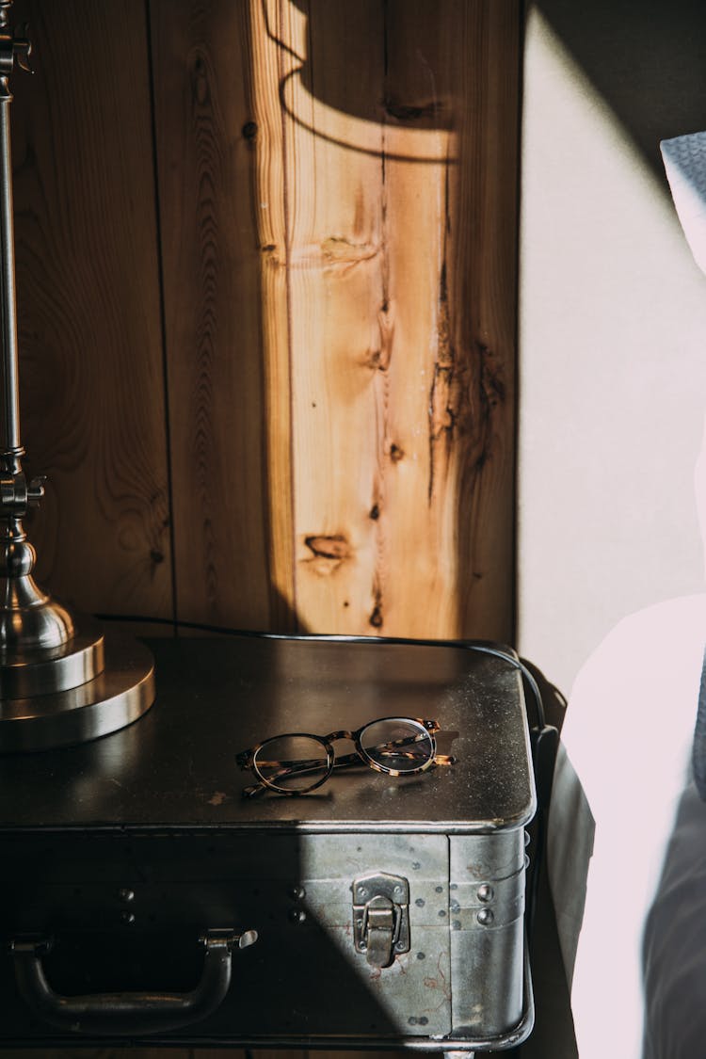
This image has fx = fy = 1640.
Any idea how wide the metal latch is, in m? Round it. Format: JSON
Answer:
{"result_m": 0.04}
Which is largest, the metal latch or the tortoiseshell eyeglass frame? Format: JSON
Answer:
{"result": "tortoiseshell eyeglass frame"}
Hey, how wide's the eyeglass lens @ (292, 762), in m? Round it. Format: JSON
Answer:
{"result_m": 0.05}
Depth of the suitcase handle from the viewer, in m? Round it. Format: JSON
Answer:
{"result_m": 1.04}
